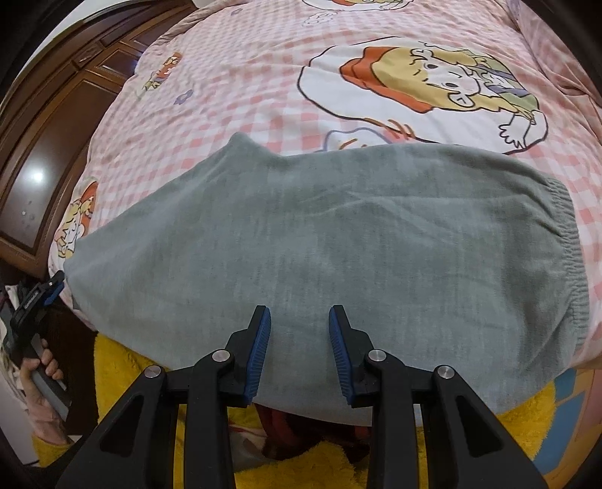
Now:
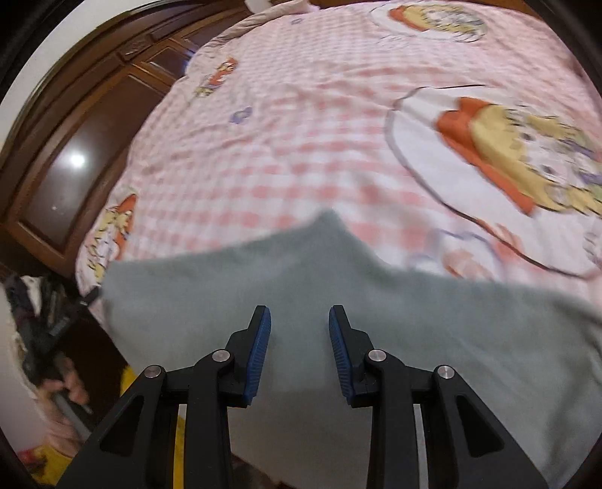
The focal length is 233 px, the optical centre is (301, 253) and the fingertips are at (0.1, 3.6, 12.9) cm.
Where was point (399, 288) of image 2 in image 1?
[291, 167]
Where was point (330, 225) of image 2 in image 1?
[241, 140]
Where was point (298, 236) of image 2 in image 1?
[217, 154]
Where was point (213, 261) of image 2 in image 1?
[157, 196]
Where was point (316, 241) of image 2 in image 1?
[230, 153]
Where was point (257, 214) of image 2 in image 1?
[192, 158]
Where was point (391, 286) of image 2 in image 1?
[287, 169]
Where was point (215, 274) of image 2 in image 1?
[159, 205]
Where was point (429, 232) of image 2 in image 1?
[323, 134]
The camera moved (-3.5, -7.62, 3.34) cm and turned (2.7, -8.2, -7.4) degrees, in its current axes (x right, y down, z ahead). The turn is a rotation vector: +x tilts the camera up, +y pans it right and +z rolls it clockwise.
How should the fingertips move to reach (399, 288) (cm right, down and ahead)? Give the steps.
Same point in image 1: (291, 167)
Lens distortion: small
Corrected for the turn = (291, 167) rotated by (-2.7, 8.2, 7.4) degrees = (335, 180)
Parallax in y = 180 − 288 = -108 px
Pixels from centre = 180 − 253 = -73 px
Depth = (focal length × move down − pixels from centre × move ahead) / parallax = (233 × (-7.62) − (-73) × 3.34) / (-108) = (-1775.46 − (-243.82)) / (-108) = -1531.64 / (-108) = 14.2 cm
Right of the camera ≈ 6.5 cm
Down from the camera ≈ 2.4 cm
Offset = (right, down, depth) − fingertips = (6.5, 2.4, 14.2) − (0.1, 3.6, 12.9) = (6.4, -1.2, 1.3) cm
Between the fingers? no
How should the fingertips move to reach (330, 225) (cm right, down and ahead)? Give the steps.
Same point in image 1: (241, 140)
Lens distortion: too large to triangulate
Depth by eye ≈ 17.3 cm
Right of the camera = (x − centre x) × depth / focal length = (330 − 301) × 17.3 / 233 = 2.2 cm
Down from the camera = (y − centre y) × depth / focal length = (225 − 253) × 17.3 / 233 = -2.1 cm
Offset = (right, down, depth) − fingertips = (2.2, -2.1, 17.3) − (0.1, 3.6, 12.9) = (2.1, -5.7, 4.4) cm
Between the fingers? no
